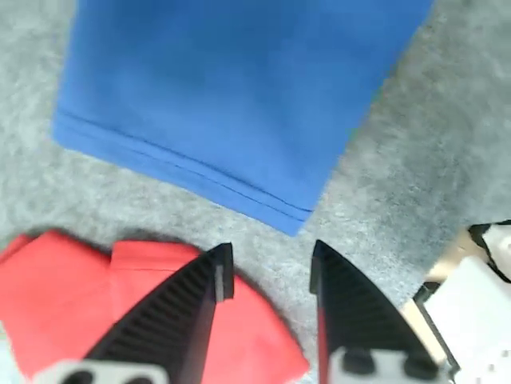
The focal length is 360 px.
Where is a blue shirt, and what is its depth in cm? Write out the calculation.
Location: (232, 96)
Opposite edges: (53, 117), (362, 117)
Apparent size = 362 - 53 = 309 px
Actual size ≈ 16.9 cm
Distance from the camera = focal length × actual size / apparent size = 360 × 16.9 / 309 = 19.7 cm
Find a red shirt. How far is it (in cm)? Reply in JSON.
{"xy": [73, 297], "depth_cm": 22.2}
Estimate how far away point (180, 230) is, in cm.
22.4
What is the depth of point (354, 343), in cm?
8.3
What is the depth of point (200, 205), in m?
0.22
